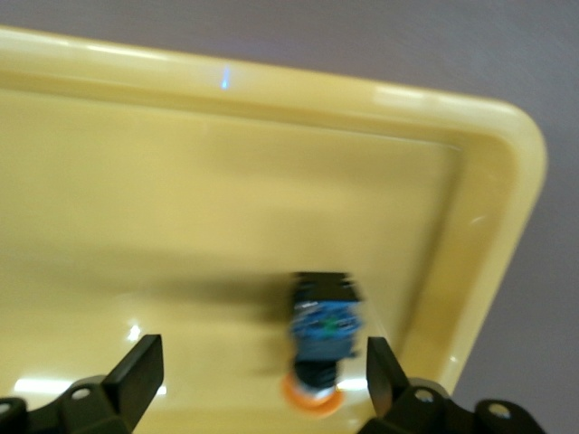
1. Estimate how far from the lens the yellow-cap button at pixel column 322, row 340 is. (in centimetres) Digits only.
18.4
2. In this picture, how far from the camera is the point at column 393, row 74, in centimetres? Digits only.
16.4
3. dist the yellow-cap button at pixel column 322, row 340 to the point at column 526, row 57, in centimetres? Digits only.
17.4
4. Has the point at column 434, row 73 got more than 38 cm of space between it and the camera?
No
